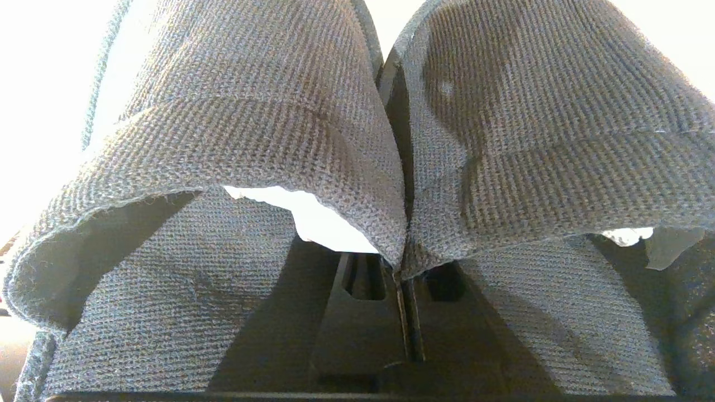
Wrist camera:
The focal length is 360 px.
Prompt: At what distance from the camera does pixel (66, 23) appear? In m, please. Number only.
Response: 0.407

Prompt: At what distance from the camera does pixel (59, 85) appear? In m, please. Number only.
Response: 0.432

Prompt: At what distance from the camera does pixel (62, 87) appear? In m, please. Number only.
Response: 0.433

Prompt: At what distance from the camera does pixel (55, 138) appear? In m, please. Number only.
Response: 0.456

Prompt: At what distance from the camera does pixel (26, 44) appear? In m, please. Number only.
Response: 0.416

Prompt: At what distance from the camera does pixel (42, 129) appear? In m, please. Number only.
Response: 0.452

